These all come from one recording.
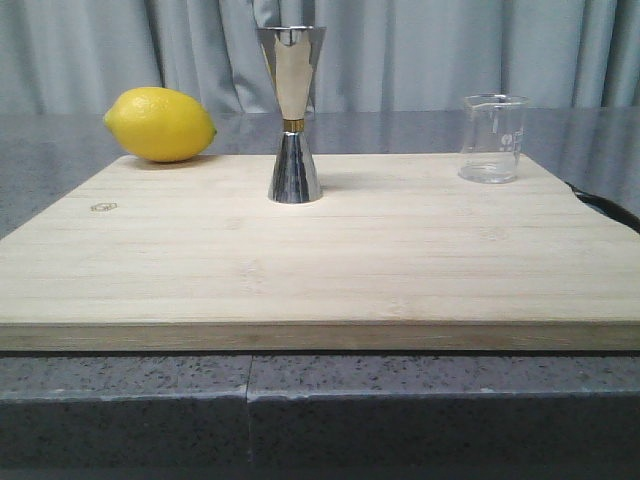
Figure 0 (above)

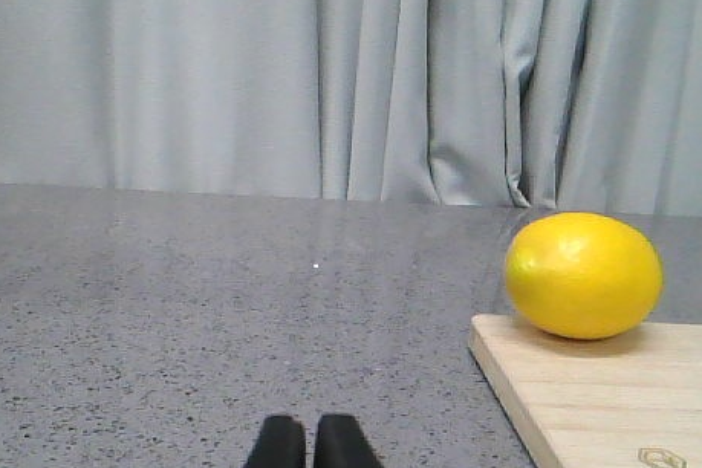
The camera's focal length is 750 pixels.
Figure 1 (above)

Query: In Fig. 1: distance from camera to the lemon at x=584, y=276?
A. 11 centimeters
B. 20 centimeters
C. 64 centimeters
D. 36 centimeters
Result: D.
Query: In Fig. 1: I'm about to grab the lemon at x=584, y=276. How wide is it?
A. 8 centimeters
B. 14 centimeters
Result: A.
